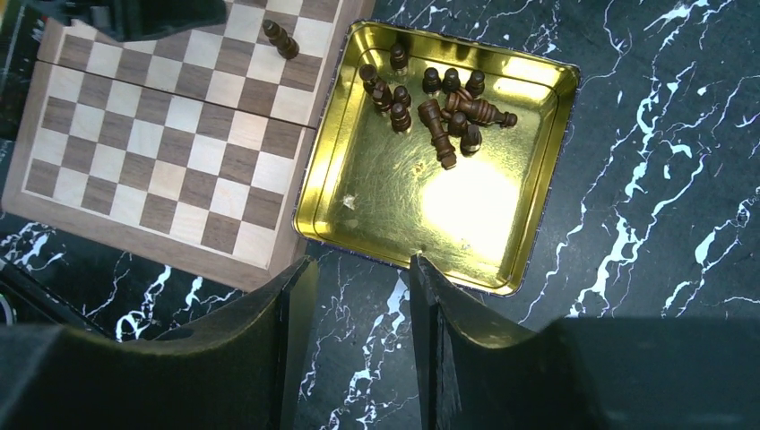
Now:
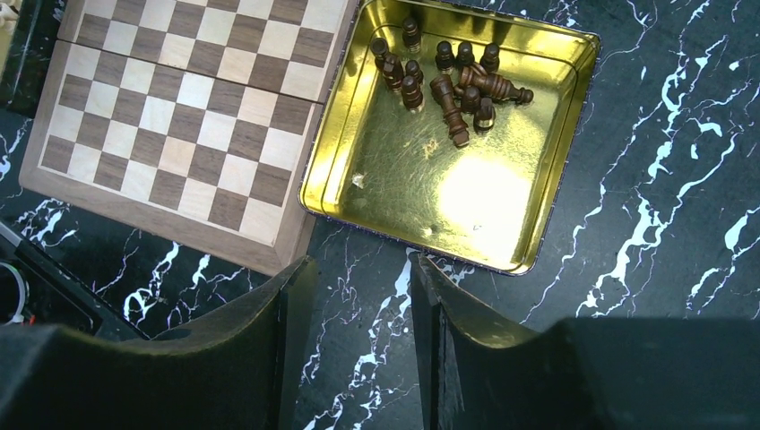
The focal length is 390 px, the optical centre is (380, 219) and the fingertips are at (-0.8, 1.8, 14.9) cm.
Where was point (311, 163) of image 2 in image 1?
[304, 187]
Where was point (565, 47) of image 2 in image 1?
[547, 74]
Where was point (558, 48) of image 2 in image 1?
[540, 74]
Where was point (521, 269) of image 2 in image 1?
[507, 287]
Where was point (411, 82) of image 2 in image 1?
[400, 108]
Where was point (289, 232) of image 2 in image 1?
[282, 255]
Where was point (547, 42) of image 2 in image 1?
[529, 68]
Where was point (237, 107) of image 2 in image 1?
[228, 130]
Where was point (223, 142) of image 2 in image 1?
[214, 166]
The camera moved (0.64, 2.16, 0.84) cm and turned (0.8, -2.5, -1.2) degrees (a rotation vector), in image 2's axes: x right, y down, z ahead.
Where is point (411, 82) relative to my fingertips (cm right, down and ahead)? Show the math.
In image 1: (400, 108)
Lens distortion: small
Corrected for the turn = (400, 108) rotated by (-0.8, 2.5, 1.2) degrees = (419, 114)
Parallax in y = 114 - 82 = 32 px
Pixels from centre = 114 - 219 = -105 px
Depth = (focal length * move down - pixels from centre * move ahead) / parallax = (390 * 2.16 - (-105) * 0.84) / 32 = (842.4 - (-88.2)) / 32 = 930.6 / 32 = 29.1 cm
Right of the camera = (x - centre x) * depth / focal length = (411 - 380) * 29.1 / 390 = 2.3 cm
Down from the camera = (y - centre y) * depth / focal length = (82 - 219) * 29.1 / 390 = -10.2 cm
From the fingertips = (right, down, depth) - fingertips = (2.3, -10.2, 29.1) - (-0.8, 1.8, 14.9) = (3.1, -12.0, 14.2) cm
Between the fingers? no
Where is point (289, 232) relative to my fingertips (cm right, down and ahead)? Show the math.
In image 1: (282, 255)
Lens distortion: small
Corrected for the turn = (282, 255) rotated by (-0.8, 2.5, 1.2) degrees = (299, 258)
Parallax in y = 258 - 232 = 26 px
Pixels from centre = 258 - 219 = 39 px
Depth = (focal length * move down - pixels from centre * move ahead) / parallax = (390 * 2.16 - 39 * 0.84) / 26 = (842.4 - 32.76) / 26 = 809.64 / 26 = 31.1 cm
Right of the camera = (x - centre x) * depth / focal length = (289 - 380) * 31.1 / 390 = -7.3 cm
Down from the camera = (y - centre y) * depth / focal length = (232 - 219) * 31.1 / 390 = 1.0 cm
From the fingertips = (right, down, depth) - fingertips = (-7.3, 1.0, 31.1) - (-0.8, 1.8, 14.9) = (-6.5, -0.8, 16.2) cm
Between the fingers? no
